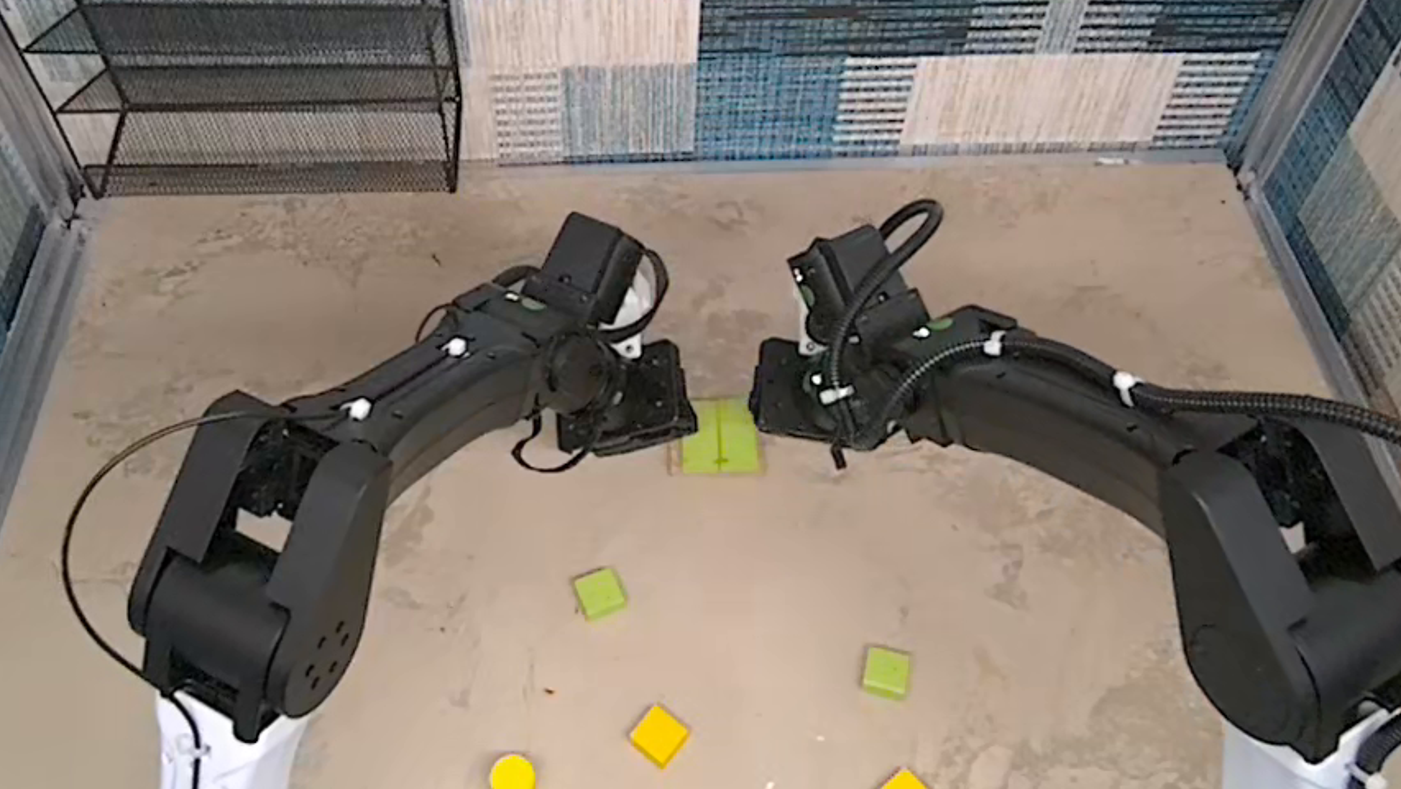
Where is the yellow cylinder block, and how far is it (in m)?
(516, 784), 0.839 m
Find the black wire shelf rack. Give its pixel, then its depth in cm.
(202, 12), 112.6 cm
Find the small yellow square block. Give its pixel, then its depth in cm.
(659, 735), 87.4 cm
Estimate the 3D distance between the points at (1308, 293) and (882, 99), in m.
0.440
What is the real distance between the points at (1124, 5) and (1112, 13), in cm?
1.2
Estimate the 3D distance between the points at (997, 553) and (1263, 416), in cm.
44.1
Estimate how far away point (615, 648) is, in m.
0.928
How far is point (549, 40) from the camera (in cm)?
115.7
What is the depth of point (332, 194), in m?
1.220
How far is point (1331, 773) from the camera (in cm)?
55.6
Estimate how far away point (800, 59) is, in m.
1.180
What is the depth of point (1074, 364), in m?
0.659
